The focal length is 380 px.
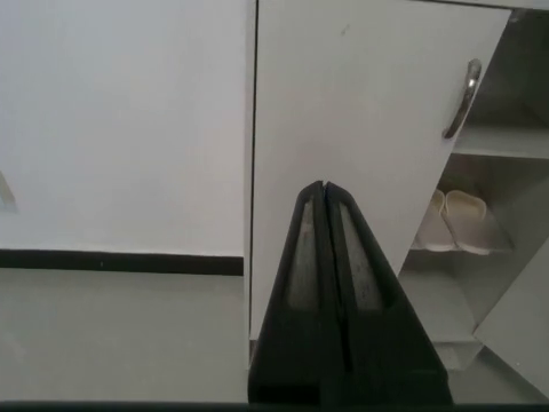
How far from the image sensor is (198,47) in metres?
0.630

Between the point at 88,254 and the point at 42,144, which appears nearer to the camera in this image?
the point at 42,144

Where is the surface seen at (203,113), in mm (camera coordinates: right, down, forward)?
(-133, -172, 708)

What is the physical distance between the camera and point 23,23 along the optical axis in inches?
24.16

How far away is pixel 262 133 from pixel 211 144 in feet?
1.183

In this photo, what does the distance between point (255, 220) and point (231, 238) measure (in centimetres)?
44.0

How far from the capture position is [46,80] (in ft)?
2.206

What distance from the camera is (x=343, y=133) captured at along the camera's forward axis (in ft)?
1.362

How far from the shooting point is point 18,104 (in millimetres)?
704

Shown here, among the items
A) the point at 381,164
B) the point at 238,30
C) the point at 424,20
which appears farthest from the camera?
the point at 238,30

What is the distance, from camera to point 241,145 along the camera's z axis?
29.43 inches

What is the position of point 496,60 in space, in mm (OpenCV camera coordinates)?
(391, -256, 639)

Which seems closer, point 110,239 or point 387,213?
point 387,213

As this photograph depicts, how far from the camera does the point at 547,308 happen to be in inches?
23.87

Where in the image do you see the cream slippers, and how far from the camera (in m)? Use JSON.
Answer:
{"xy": [455, 220], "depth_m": 0.697}

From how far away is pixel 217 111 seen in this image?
704 millimetres

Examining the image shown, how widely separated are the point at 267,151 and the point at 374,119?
0.406 feet

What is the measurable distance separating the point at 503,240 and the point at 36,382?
3.201 ft
